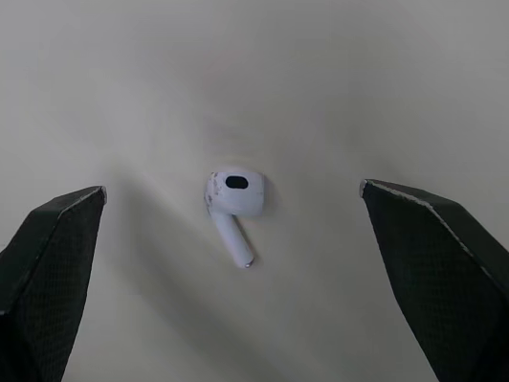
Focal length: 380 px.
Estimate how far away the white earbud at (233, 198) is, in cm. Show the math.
Physical size ≈ 2.5 cm
Edges: (226, 246), (239, 169)
Size in pixels = √((239 - 226)² + (246 - 169)²) = 78 px
Distance from the camera = focal length · physical size / size in pixels = 380 · 2.5 / 78 = 12.2 cm
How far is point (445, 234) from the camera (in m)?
0.068
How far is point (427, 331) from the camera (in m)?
0.073
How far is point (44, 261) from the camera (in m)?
0.064
